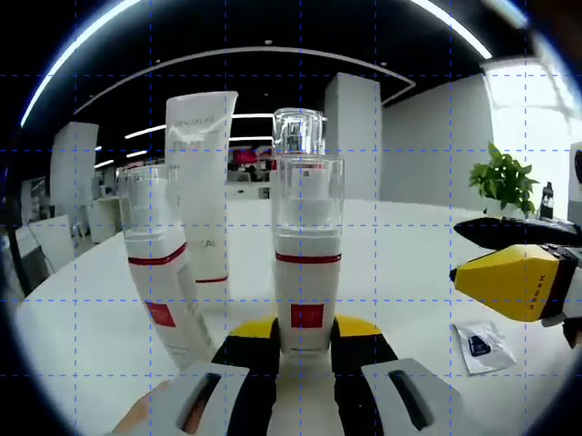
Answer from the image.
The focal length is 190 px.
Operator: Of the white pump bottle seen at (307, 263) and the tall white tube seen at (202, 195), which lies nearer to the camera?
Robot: The white pump bottle.
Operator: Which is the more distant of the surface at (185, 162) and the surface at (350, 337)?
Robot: The surface at (185, 162).
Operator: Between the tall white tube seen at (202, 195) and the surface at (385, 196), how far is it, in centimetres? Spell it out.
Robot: Three hundred ninety-one centimetres.
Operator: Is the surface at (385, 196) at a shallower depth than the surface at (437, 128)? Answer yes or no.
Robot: No.
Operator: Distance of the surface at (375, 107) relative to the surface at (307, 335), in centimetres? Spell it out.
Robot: Three hundred fifteen centimetres.
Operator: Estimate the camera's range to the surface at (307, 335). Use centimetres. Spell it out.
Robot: Nine centimetres.
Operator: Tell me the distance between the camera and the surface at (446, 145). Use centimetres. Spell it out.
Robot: One hundred ninety-one centimetres.
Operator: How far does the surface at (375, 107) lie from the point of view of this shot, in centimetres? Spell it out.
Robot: Two hundred thirty-three centimetres.
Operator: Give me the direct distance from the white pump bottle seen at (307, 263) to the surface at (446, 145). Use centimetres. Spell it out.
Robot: Two hundred ninety-seven centimetres.
